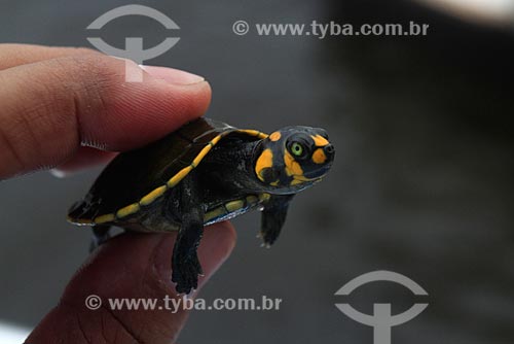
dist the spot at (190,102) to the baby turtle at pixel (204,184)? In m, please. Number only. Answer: 0.019
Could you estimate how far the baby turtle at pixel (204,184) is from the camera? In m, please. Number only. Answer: 0.171
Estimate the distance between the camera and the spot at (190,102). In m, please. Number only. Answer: 0.180
